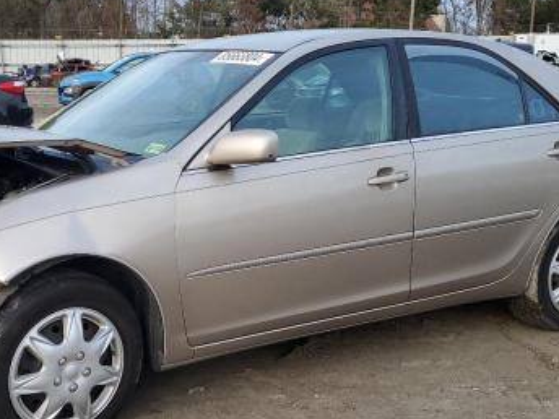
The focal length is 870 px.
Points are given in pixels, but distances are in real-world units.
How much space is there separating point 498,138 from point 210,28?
40.9 meters

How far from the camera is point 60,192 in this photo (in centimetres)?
324

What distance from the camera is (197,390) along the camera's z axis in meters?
3.96

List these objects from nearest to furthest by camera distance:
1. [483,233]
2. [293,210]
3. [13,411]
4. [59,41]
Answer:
[13,411]
[293,210]
[483,233]
[59,41]

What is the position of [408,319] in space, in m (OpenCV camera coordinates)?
(0.74, 0.63, 5.03)

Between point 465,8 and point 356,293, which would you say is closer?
point 356,293

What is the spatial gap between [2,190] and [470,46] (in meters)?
2.49

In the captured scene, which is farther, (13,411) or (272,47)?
(272,47)

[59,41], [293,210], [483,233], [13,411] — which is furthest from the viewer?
[59,41]

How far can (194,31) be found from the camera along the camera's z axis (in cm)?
4387

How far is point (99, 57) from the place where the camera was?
42160 millimetres

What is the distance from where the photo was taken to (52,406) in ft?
10.5

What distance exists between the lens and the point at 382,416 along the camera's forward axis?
3.72 metres

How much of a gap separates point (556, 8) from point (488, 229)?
52.7m

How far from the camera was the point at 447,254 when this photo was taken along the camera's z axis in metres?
4.24

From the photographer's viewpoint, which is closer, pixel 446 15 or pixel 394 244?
pixel 394 244

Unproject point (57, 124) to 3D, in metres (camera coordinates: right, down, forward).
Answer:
(-1.13, -0.44, 4.41)

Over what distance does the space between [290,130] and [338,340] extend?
4.34ft

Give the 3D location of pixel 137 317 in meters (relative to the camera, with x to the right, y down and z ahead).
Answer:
(-0.56, 0.43, 3.40)

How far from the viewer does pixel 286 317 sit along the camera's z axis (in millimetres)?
3760

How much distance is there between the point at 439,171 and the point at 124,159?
1.50 metres

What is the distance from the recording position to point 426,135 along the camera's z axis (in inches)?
165

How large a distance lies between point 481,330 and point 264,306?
1701 mm
